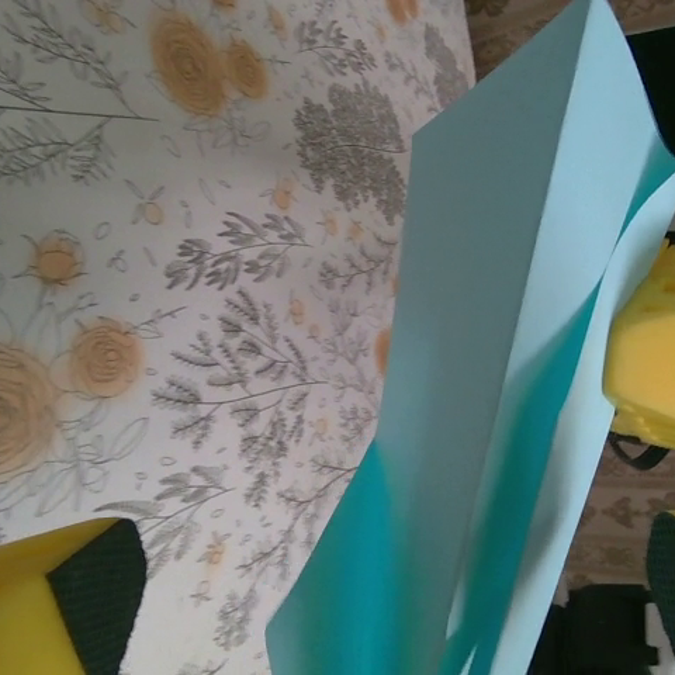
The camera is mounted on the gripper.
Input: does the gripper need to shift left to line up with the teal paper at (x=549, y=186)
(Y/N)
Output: N
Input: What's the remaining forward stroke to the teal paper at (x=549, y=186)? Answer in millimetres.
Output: 15 millimetres in the pointing direction.
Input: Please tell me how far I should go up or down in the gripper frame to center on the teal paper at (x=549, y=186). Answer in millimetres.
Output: Move the gripper 56 millimetres up.
